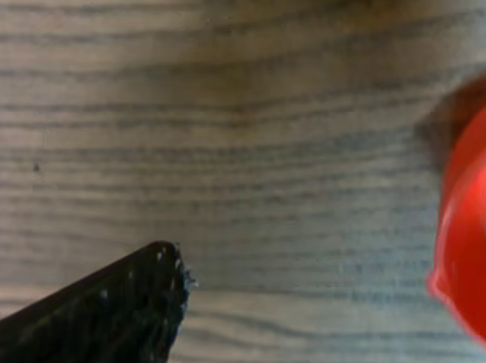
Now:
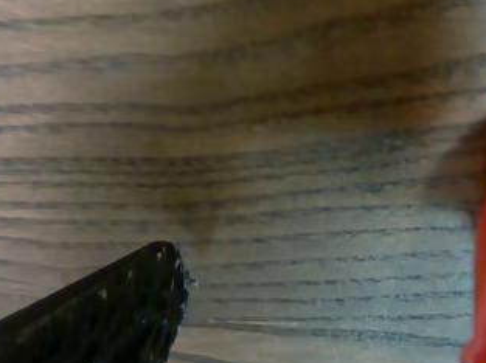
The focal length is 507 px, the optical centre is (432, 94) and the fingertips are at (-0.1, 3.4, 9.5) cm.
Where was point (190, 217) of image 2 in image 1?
[234, 198]
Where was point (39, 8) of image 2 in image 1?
[113, 25]
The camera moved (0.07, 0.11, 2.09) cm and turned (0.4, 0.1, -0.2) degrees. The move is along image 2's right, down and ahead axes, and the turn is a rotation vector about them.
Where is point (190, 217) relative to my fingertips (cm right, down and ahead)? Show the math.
In image 1: (234, 198)
Lens distortion: small
With the camera's turn undone = (234, 198) rotated by (-0.4, -0.1, 0.2) degrees = (232, 201)
Parallax in x = 232 - 190 = 42 px
Pixels from centre = 232 - 432 = -200 px
Depth = (focal length * move right - pixels from centre * move ahead) / parallax = (507 * 0.07 - (-200) * 2.09) / 42 = (35.49 - (-418)) / 42 = 453.49 / 42 = 10.8 cm
Right of the camera = (x - centre x) * depth / focal length = (190 - 432) * 10.8 / 507 = -5.2 cm
Down from the camera = (y - centre y) * depth / focal length = (217 - 94) * 10.8 / 507 = 2.6 cm
From the fingertips = (right, down, depth) - fingertips = (-5.2, 2.6, 10.8) - (-0.1, 3.4, 9.5) = (-5.1, -0.8, 1.3) cm
Between the fingers? no
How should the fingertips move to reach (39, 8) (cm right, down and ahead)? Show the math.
In image 1: (113, 25)
Lens distortion: small
With the camera's turn undone = (113, 25) rotated by (-0.4, -0.1, 0.2) degrees = (112, 27)
Parallax in x = 112 - 39 = 73 px
Pixels from centre = 112 - 432 = -320 px
Depth = (focal length * move right - pixels from centre * move ahead) / parallax = (507 * 0.07 - (-320) * 2.09) / 73 = (35.49 - (-668.8)) / 73 = 704.29 / 73 = 9.6 cm
Right of the camera = (x - centre x) * depth / focal length = (39 - 432) * 9.6 / 507 = -7.4 cm
Down from the camera = (y - centre y) * depth / focal length = (8 - 94) * 9.6 / 507 = -1.6 cm
From the fingertips = (right, down, depth) - fingertips = (-7.4, -1.6, 9.6) - (-0.1, 3.4, 9.5) = (-7.3, -5.0, 0.1) cm
Between the fingers? no
